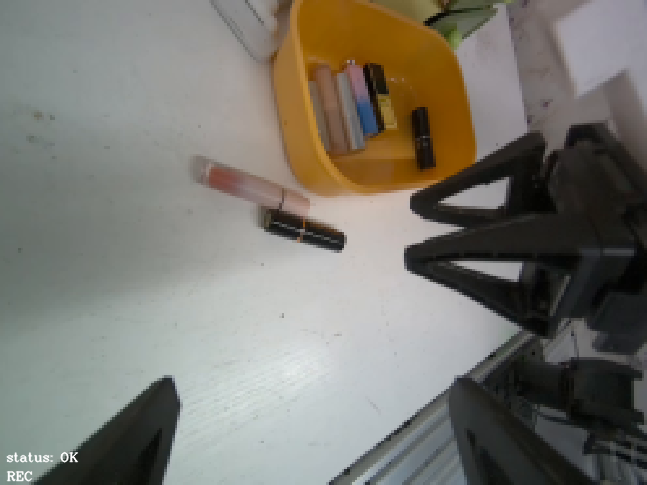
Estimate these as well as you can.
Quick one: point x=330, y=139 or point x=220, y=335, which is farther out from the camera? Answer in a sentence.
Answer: It's point x=330, y=139.
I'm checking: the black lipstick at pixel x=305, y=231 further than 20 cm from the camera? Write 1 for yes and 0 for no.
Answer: 1
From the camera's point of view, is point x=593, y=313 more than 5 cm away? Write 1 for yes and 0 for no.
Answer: 1
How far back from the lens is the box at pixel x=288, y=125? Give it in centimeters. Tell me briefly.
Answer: Roughly 23.3 cm from the viewpoint.
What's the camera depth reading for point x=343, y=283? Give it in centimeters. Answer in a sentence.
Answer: I'd say 28.0 cm.
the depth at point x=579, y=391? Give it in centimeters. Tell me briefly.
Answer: 38.4 cm or so.
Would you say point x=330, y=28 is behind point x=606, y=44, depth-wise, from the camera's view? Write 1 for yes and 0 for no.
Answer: 1
